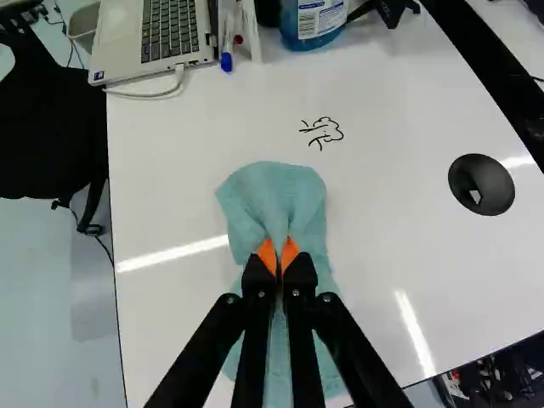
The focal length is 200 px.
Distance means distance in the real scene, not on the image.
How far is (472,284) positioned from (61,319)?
5.283 feet

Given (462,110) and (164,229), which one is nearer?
(164,229)

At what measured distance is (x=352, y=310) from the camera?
0.235 m

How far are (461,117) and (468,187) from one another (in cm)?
11.6

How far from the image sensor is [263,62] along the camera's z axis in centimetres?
34.7

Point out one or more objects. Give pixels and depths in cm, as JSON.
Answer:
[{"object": "tabletop", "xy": [187, 204], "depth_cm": 28.1}, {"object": "towel", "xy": [276, 196], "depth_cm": 20.5}, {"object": "blue marker", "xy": [227, 53], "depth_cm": 33.5}, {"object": "laptop", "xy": [156, 38], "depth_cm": 35.3}]

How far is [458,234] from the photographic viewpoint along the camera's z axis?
0.254 metres

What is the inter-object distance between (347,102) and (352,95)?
0.052 ft

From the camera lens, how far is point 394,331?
22.6 cm

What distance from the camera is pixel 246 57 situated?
13.85 inches

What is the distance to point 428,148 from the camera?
0.950ft

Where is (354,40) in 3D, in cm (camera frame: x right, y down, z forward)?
(13.0, -30.1, 35.2)

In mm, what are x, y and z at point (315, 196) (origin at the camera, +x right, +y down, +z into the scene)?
(37, -16, 212)

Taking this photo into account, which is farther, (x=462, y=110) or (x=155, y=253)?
(x=462, y=110)

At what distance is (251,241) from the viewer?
193 millimetres

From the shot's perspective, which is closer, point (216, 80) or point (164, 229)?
point (164, 229)

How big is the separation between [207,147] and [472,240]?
1.239ft

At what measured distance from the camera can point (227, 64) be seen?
33.3 centimetres
